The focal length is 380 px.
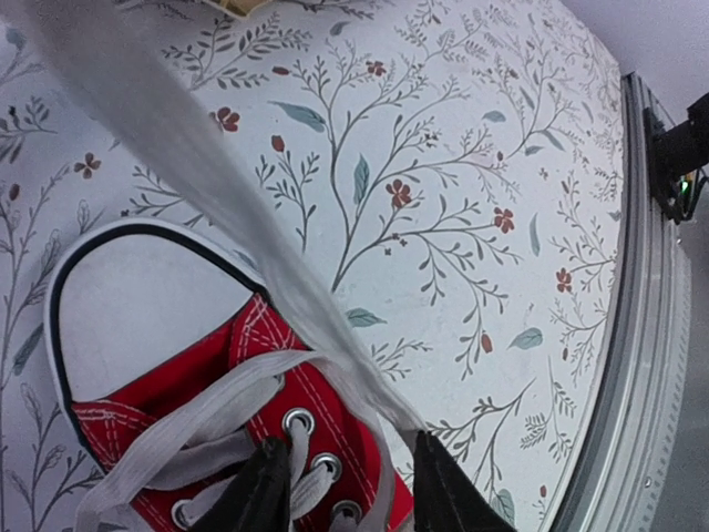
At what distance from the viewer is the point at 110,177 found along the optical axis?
0.140 m

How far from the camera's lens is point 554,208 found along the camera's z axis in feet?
0.794

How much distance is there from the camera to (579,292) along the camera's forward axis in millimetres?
230

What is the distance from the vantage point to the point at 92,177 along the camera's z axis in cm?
13.7

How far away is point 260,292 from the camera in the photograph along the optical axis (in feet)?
0.380

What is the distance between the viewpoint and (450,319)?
184 mm

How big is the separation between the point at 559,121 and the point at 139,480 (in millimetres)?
365

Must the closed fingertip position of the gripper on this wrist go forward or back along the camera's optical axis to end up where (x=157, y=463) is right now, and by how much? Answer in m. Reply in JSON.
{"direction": "back", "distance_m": 0.017}

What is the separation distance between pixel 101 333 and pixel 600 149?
40.2 centimetres

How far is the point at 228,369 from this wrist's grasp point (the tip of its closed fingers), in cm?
4.1

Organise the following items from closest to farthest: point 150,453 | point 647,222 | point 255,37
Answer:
point 150,453 < point 255,37 < point 647,222

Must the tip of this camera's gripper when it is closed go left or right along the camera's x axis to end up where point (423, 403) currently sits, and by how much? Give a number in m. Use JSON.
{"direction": "right", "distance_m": 0.033}

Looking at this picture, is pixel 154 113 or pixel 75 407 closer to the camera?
pixel 75 407

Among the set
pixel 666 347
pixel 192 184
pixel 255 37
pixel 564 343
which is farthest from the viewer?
pixel 666 347

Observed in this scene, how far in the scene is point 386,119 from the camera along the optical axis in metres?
0.205

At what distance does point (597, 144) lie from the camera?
30.3 centimetres

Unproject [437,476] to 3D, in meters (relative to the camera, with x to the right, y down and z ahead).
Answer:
(0.018, 0.045, 0.069)

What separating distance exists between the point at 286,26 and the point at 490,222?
17.2 centimetres

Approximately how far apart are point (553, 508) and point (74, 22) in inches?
16.13

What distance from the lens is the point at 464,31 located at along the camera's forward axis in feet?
0.884

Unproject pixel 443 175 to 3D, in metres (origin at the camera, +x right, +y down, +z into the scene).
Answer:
(0.053, -0.049, 0.208)

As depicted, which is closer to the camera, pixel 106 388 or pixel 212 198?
pixel 106 388

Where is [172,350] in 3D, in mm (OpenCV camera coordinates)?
(-50, 25, 95)

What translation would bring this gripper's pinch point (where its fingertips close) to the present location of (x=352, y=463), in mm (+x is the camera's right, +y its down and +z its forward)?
(0, 8, 6)

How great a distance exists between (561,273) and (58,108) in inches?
12.19

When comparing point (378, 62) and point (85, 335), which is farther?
point (378, 62)

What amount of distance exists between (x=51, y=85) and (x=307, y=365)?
18.7cm
